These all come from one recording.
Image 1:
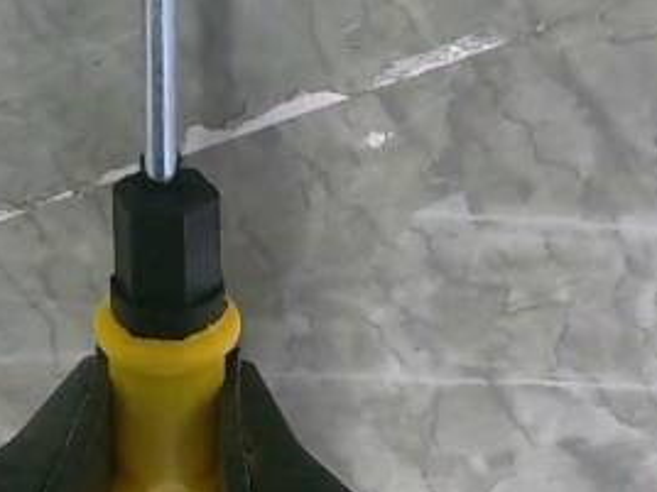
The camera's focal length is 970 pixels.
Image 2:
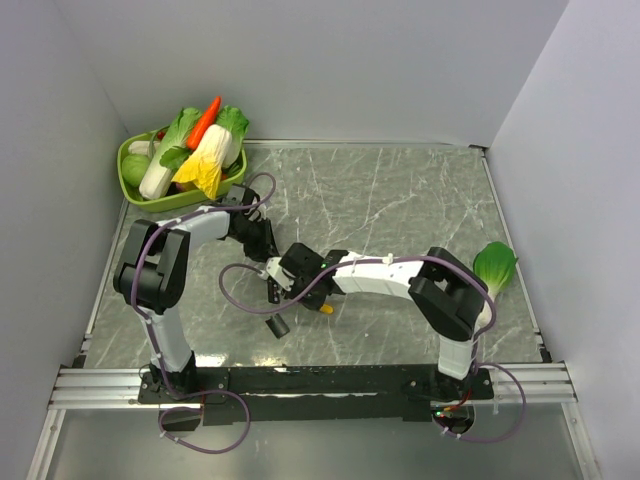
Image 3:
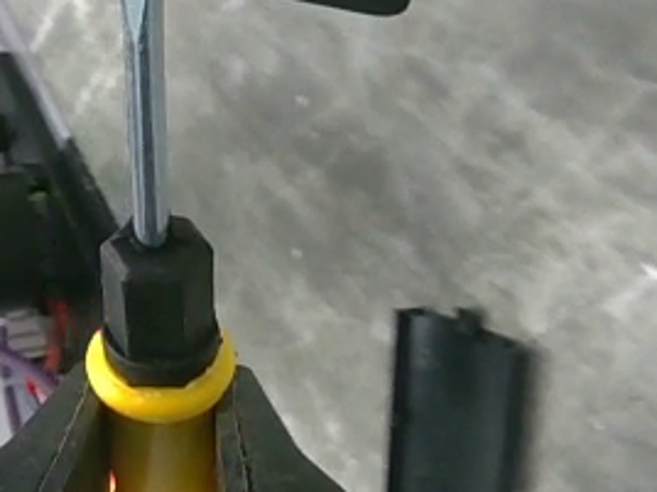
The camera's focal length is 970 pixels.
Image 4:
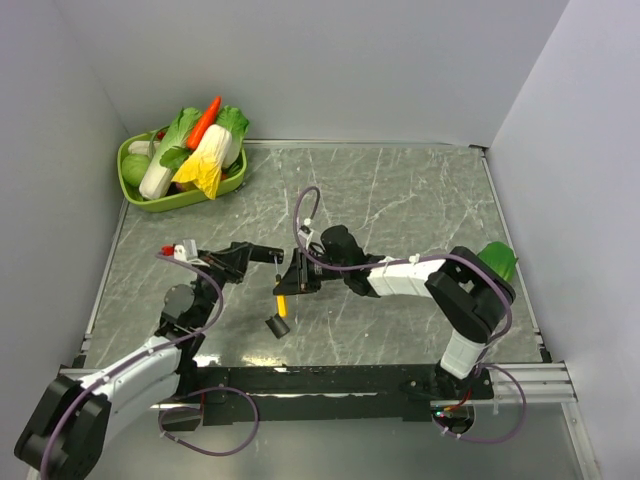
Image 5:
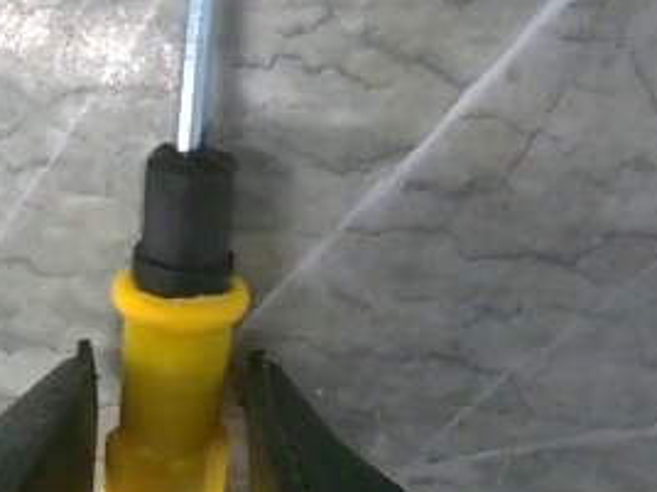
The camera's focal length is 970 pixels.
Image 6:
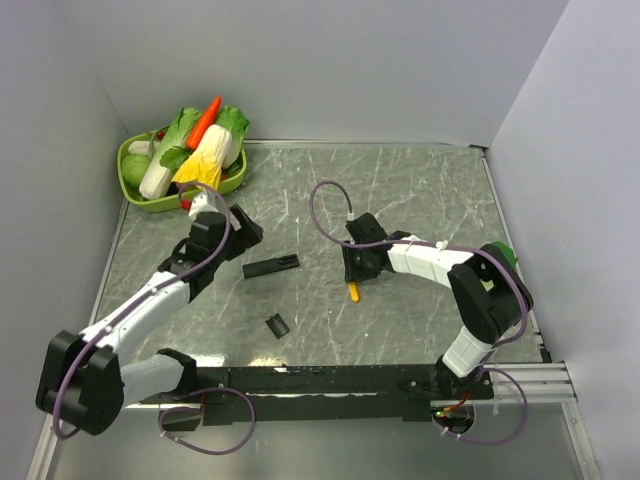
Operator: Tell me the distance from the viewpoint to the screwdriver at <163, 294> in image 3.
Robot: 11.0 centimeters.
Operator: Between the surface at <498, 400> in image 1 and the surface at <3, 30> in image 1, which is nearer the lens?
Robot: The surface at <3, 30> in image 1.
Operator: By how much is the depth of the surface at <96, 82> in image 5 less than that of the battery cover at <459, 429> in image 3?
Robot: 10.0 centimeters.
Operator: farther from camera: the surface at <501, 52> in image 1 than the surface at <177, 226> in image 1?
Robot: Yes.
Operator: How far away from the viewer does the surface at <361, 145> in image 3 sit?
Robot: 25.7 centimeters.
